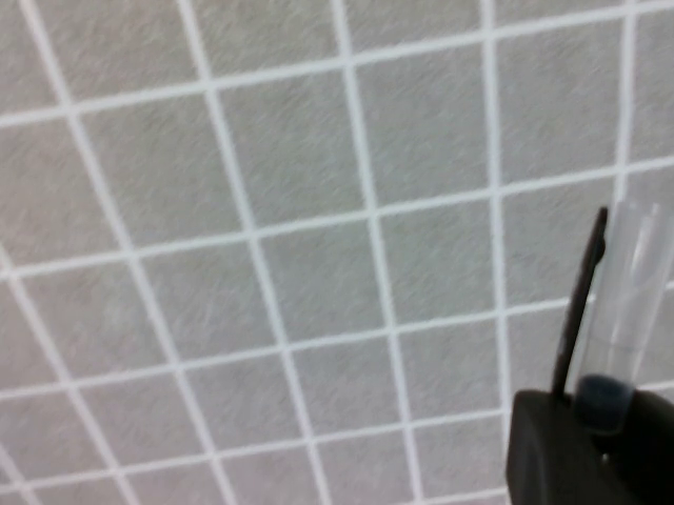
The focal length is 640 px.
Prompt: What's the spatial distance between the surface at (542, 285) and the surface at (266, 435)?
1) 24.9cm
2) 11.5cm
Response: 2

Prompt: What's the depth of the surface at (266, 435) in this frame?
1) 14.3cm
2) 24.3cm
Response: 2

Prompt: How far away does the surface at (542, 285) sit from the point where this was shot?
1) 92.9cm
2) 21.9cm
3) 45.1cm
4) 10.6cm
Response: 2

Prompt: Compare the depth of the surface at (384, 162) and the surface at (400, 314); which is closer to the camera?
1) the surface at (384, 162)
2) the surface at (400, 314)
Response: 1

